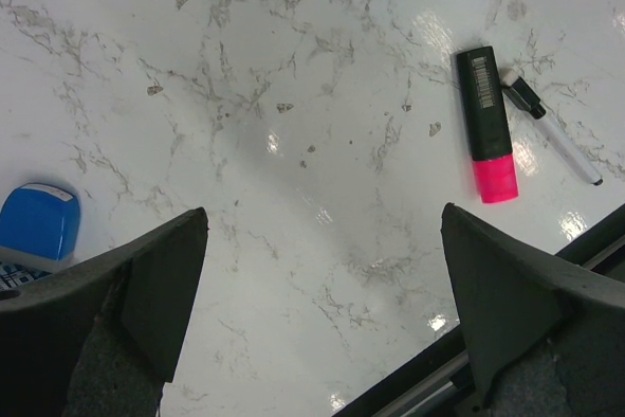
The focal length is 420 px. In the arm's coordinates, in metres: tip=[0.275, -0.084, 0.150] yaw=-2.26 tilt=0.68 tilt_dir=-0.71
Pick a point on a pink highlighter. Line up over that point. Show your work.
Pink highlighter: pixel (489, 139)
Going straight down, the gripper lands at: (321, 151)
Offset right in the picture ≈ 0.111 m
Offset up in the picture ≈ 0.010 m
Picture right, in the arm's axes = (cos(yaw), sin(yaw)) = (cos(-2.26), sin(-2.26)) = (-0.636, -0.772)
Picture up, in the arm's axes = (-sin(yaw), cos(yaw)) = (0.772, -0.636)
Move = offset right · picture right + offset up · picture up = 0.111 · (-0.636, -0.772) + 0.010 · (0.772, -0.636) = (-0.063, -0.092) m
New position = tip + move = (0.275, -0.084) + (-0.063, -0.092) = (0.212, -0.176) m
Distance to move = √((-0.063)² + (-0.092)²) = 0.112 m
Lined up already (within 0.02 m)? 0.112 ≥ 0.02, so no
